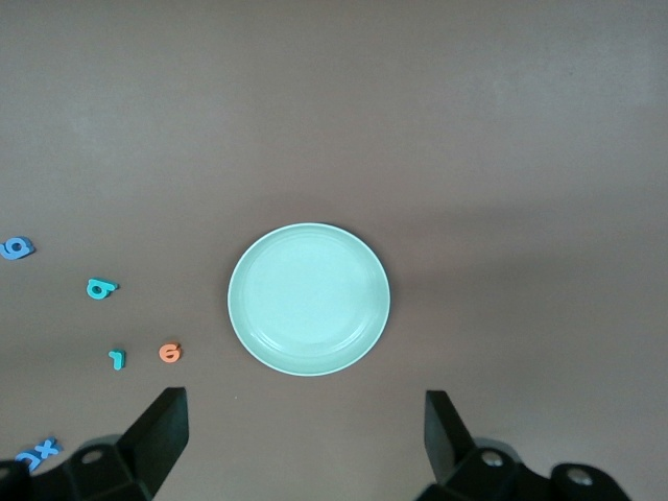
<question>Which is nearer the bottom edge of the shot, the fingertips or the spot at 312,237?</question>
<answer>The fingertips.</answer>
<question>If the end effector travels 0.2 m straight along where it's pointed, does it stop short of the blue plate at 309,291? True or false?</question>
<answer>True</answer>
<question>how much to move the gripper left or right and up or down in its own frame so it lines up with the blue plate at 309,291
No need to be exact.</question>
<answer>2 cm left, 3 cm down.</answer>
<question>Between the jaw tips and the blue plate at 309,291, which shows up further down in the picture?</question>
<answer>The jaw tips.</answer>
